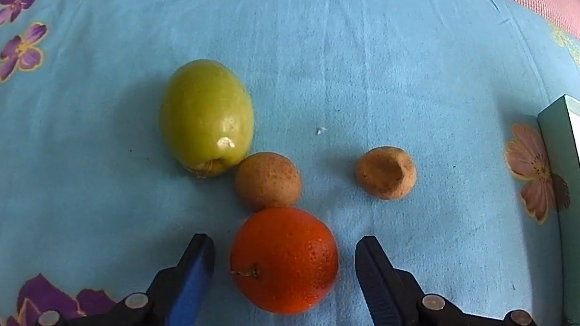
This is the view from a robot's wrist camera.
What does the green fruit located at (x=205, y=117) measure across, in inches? 1.5 inches.
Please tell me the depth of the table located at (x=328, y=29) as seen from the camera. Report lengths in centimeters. 17.2 centimeters.
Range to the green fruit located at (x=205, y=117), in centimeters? 11.2 centimeters.
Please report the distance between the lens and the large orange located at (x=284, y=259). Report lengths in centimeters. 9.5 centimeters.
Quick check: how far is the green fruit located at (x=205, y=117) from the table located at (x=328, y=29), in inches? 4.0 inches.
